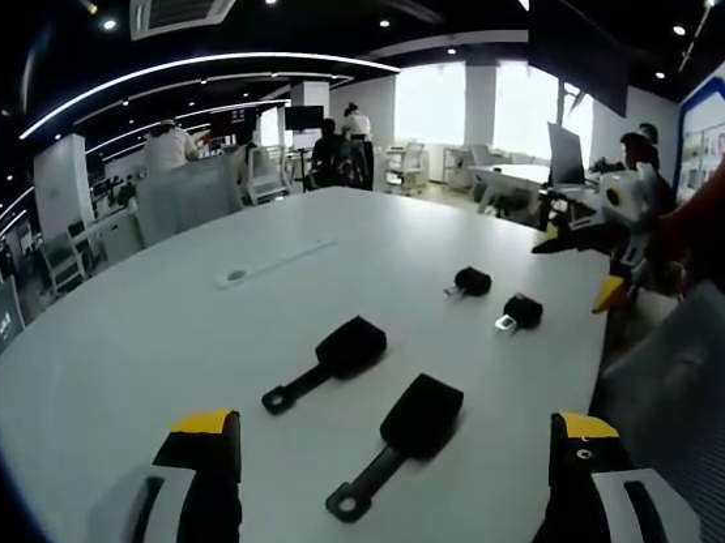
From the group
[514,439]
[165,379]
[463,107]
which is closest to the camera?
[514,439]

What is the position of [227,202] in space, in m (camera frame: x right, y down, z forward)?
(-0.578, -0.292, 1.057)

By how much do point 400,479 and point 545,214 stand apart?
110.4 cm

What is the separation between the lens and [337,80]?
575.3cm

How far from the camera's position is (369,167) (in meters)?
3.764

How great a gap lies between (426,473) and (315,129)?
4.442 metres

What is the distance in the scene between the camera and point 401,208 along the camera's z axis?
2.891 feet

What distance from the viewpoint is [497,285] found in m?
0.437

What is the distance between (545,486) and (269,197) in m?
3.077

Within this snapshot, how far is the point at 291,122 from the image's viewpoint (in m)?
3.596

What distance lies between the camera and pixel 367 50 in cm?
426.7

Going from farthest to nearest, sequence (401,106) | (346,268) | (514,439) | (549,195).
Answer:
(401,106) → (549,195) → (346,268) → (514,439)

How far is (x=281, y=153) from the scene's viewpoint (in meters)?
3.016

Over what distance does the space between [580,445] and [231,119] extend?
3.978 meters

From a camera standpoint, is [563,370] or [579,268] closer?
[563,370]

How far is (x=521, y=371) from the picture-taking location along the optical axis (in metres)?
0.269

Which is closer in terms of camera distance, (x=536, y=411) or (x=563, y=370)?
(x=536, y=411)

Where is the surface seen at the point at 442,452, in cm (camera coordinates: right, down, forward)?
(6.7, 16.1, 20.1)

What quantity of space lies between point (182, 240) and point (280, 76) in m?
6.375

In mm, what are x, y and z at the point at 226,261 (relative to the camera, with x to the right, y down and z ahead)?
(-323, -25, 601)

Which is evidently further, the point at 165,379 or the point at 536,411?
the point at 165,379

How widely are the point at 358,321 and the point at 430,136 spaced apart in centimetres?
554.9

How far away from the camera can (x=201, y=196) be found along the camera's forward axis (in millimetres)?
978
